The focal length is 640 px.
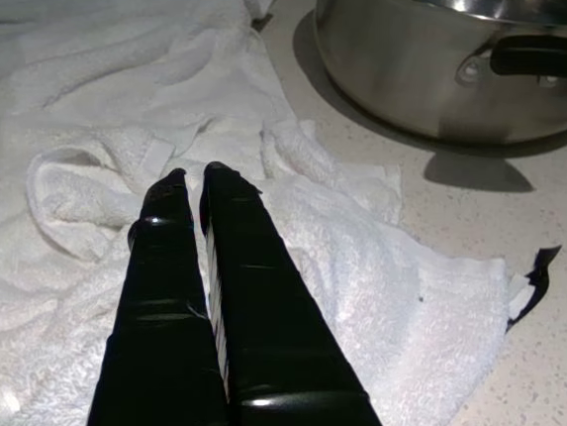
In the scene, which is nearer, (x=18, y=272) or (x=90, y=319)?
(x=90, y=319)

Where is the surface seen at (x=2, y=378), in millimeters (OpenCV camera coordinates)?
(-142, 85, 305)

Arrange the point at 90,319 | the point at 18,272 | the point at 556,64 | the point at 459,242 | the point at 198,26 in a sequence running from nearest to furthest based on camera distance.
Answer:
1. the point at 90,319
2. the point at 18,272
3. the point at 556,64
4. the point at 459,242
5. the point at 198,26

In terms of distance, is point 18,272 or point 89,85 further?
point 89,85

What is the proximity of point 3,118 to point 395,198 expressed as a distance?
11.62 inches

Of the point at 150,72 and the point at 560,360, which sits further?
the point at 150,72

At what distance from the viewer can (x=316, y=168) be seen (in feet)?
1.468

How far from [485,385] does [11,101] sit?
1.256ft

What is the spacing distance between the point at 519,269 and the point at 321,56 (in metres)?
0.270

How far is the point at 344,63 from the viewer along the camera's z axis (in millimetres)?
528

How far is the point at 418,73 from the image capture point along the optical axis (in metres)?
0.485

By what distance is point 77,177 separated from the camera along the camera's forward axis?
412 mm

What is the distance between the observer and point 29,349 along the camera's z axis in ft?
1.039

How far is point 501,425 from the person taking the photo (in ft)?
1.180

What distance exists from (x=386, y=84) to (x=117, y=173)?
21.4cm

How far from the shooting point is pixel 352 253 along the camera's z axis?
381 mm

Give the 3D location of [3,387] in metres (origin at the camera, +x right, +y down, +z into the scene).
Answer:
(-0.124, 0.078, 0.267)

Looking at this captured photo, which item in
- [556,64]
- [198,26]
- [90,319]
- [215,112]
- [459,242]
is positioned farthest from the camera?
[198,26]

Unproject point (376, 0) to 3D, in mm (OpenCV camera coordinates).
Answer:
(63, -149, 474)

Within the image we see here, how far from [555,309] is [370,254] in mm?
121

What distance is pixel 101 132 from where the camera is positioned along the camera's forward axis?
17.93 inches

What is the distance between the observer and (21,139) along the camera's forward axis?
45.0cm

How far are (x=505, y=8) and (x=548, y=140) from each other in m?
0.148
